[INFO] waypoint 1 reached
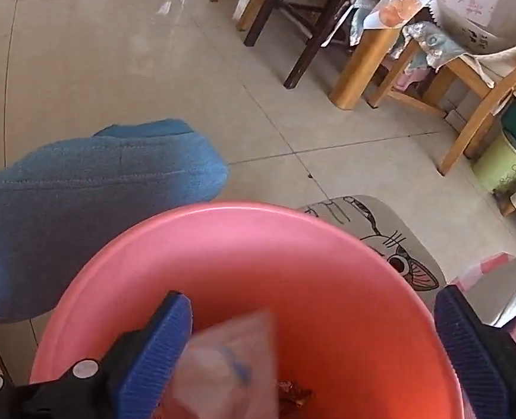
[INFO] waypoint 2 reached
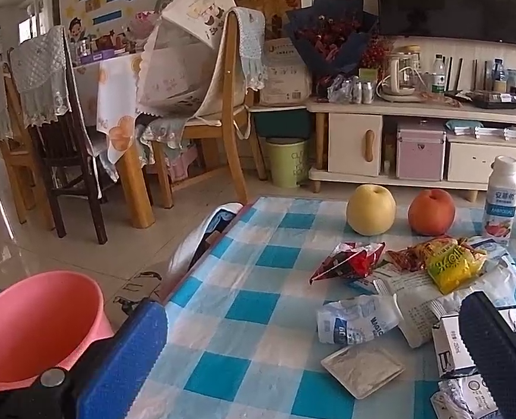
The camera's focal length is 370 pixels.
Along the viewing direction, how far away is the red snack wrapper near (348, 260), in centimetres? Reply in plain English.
Depth: 43.0 cm.
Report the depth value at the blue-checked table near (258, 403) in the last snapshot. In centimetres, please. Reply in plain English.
31.0 cm or so.
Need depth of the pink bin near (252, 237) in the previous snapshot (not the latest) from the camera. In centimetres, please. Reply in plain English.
Somewhere near 21.6 cm.
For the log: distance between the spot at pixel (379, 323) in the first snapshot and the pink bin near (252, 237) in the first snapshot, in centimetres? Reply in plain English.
Looks like 9.6 cm.
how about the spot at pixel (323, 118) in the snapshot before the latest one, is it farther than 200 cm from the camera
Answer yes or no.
No
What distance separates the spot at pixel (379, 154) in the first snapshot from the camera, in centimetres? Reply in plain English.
I'd say 124.6 cm.
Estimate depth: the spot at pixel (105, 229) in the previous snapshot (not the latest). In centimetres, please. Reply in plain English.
The camera is 24.7 cm from the spot at pixel (105, 229) in the previous snapshot (not the latest).
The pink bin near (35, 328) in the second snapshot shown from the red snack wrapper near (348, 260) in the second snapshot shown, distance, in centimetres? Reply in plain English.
Somewhere around 45.5 cm.
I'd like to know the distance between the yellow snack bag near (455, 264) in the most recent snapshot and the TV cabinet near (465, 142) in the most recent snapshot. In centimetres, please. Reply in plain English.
The distance is about 124.2 cm.
